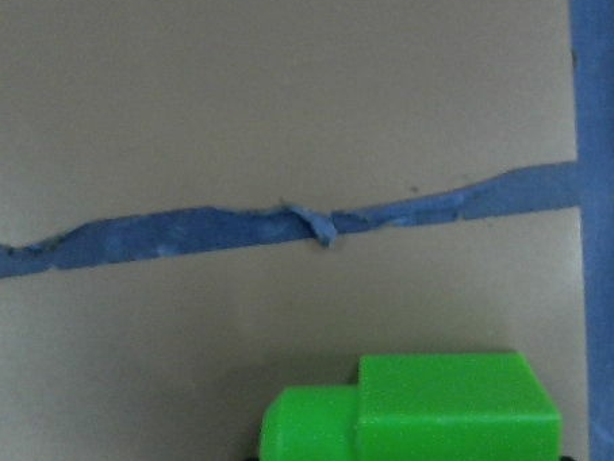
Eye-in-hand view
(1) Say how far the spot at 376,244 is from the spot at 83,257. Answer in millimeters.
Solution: Looks like 66 mm.
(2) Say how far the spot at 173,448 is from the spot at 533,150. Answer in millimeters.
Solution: Looks like 109 mm.
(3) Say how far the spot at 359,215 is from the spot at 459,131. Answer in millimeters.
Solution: Looks like 28 mm.
